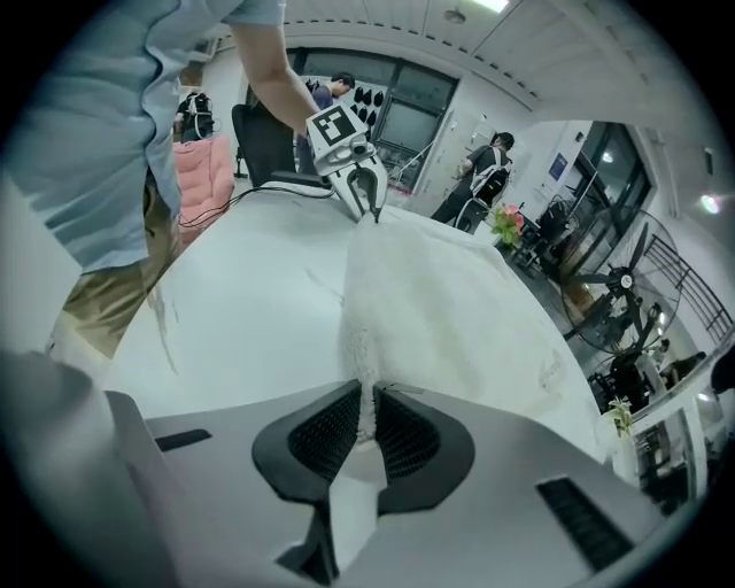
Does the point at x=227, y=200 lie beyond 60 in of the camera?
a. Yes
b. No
b

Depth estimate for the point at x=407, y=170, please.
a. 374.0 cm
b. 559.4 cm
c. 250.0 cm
c

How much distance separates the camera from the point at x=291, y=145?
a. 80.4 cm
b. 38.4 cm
a

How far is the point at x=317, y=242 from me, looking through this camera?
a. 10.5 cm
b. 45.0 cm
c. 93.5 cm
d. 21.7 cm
d

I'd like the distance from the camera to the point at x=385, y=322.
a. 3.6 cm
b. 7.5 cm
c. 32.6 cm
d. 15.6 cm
d

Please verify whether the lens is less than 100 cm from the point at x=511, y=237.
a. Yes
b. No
a

